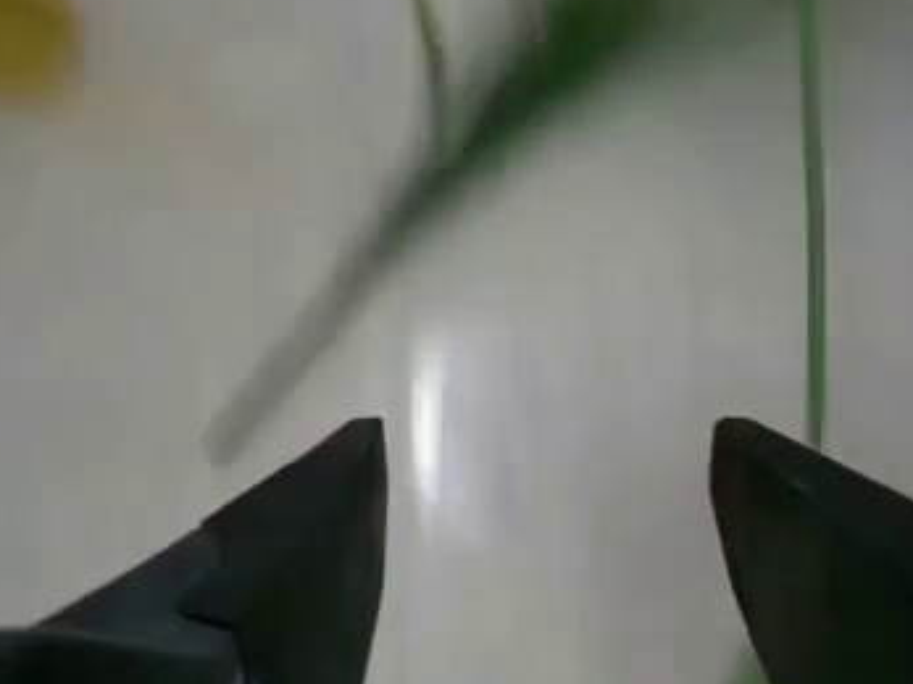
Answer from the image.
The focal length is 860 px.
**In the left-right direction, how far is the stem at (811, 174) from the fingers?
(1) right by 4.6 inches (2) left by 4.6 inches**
1

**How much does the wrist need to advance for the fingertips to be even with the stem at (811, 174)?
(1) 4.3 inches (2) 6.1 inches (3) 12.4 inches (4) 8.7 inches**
4

